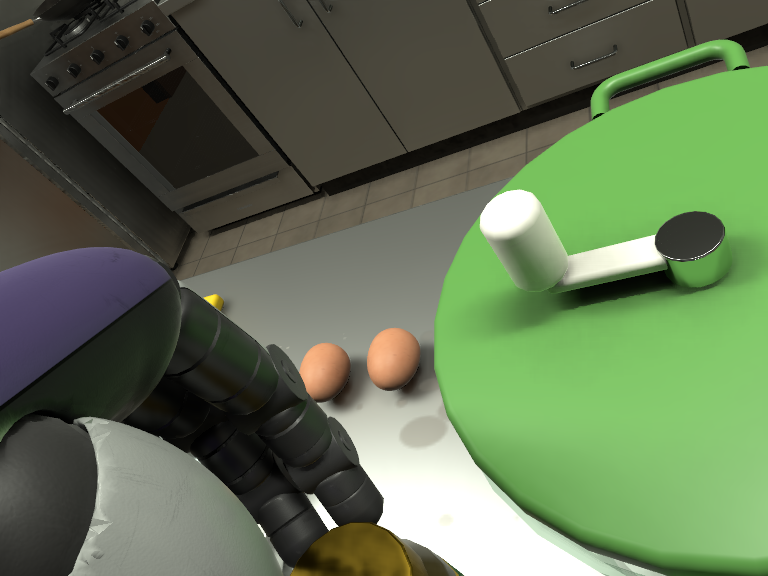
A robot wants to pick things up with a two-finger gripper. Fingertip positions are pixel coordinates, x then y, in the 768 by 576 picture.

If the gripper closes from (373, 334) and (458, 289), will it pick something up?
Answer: No

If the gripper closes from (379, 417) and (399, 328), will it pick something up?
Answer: Yes

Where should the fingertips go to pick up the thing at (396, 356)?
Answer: [[362, 373], [443, 359]]

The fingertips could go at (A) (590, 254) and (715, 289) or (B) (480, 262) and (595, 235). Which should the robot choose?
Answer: B

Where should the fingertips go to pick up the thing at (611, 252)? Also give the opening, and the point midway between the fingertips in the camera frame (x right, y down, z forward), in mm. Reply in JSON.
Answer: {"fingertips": [[548, 311], [573, 206]], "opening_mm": 55, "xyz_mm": [73, -13, 276]}

